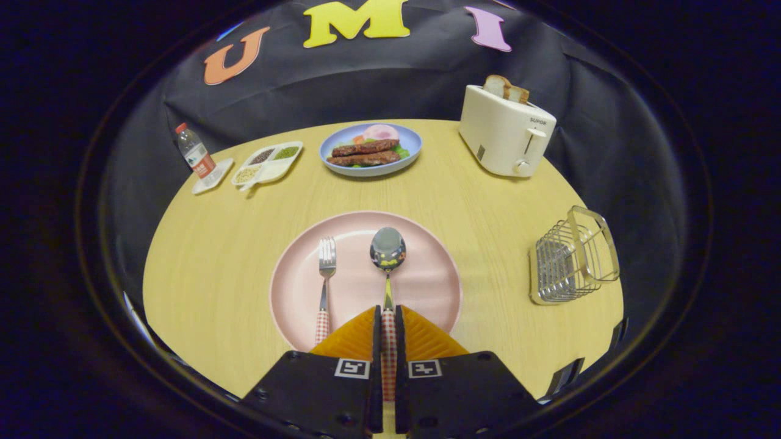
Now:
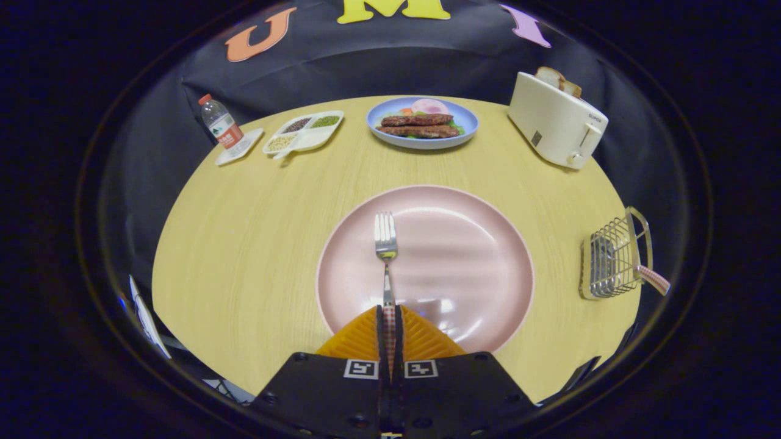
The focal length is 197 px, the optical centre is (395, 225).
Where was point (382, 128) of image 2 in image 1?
[331, 159]
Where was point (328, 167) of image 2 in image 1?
[285, 197]
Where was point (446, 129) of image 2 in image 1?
[387, 155]
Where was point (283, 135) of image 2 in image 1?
[249, 166]
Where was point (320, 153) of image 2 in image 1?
[279, 184]
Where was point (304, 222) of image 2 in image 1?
[265, 247]
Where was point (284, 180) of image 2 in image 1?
[249, 210]
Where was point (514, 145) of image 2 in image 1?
[460, 161]
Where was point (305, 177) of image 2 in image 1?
[266, 207]
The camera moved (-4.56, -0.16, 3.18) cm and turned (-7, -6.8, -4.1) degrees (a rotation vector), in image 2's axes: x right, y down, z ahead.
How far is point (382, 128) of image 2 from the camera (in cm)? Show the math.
Match in image 1: (331, 159)
Lens distortion: too large to triangulate
Depth ≈ 28.9 cm
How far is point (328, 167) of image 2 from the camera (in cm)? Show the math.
Match in image 1: (285, 197)
Lens distortion: too large to triangulate
Depth ≈ 28.5 cm
